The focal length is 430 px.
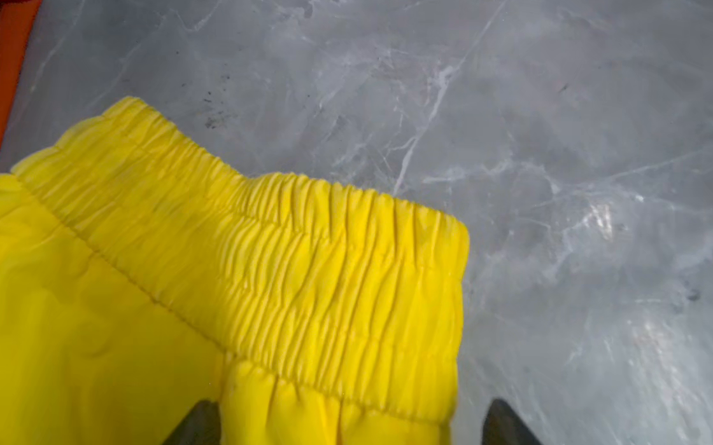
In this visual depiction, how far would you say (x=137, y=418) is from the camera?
0.413 feet

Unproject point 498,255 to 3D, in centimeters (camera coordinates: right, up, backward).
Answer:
(5.0, -1.0, -15.3)

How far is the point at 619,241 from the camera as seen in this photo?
148mm

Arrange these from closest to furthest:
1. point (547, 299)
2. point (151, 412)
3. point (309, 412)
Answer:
1. point (309, 412)
2. point (151, 412)
3. point (547, 299)

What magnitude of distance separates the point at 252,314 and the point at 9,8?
0.239m

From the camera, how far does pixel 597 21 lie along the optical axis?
0.171 m

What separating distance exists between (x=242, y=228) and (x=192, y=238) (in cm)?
2.1

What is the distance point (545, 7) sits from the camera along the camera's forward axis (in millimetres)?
177

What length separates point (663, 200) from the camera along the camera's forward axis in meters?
0.149

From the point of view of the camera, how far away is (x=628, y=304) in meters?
0.142

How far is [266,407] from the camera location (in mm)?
106

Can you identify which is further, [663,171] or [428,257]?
[663,171]

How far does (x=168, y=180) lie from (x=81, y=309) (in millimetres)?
45

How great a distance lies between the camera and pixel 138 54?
0.208 meters

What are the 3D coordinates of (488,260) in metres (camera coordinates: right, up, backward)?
(0.046, -0.012, -0.153)

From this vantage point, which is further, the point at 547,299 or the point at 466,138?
the point at 466,138

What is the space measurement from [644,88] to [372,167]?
10.9cm

